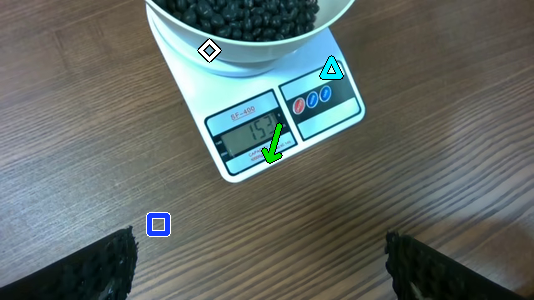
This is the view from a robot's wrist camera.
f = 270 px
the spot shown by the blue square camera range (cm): 23.5
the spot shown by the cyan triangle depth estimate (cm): 25.5
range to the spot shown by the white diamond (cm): 17.9
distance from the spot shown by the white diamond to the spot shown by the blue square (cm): 15.4
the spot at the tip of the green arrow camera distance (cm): 24.3
